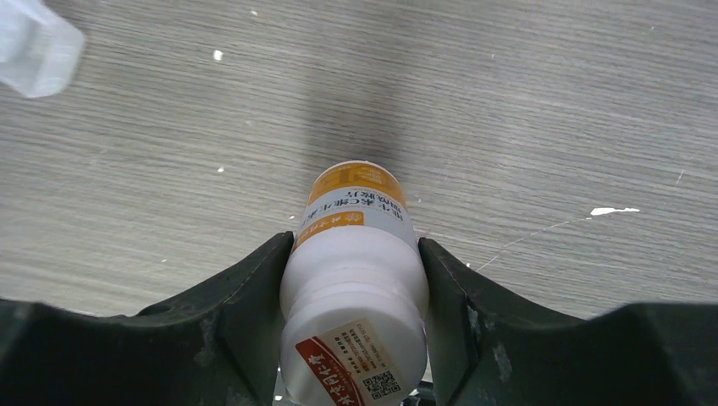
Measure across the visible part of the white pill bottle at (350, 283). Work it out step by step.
True size ≈ 4.5 cm
Edge pixels: (282, 283), (427, 283)
Size in pixels = 427 - 282 = 145 px
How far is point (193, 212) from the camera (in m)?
0.224
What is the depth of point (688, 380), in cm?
3.2
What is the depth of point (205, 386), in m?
0.068
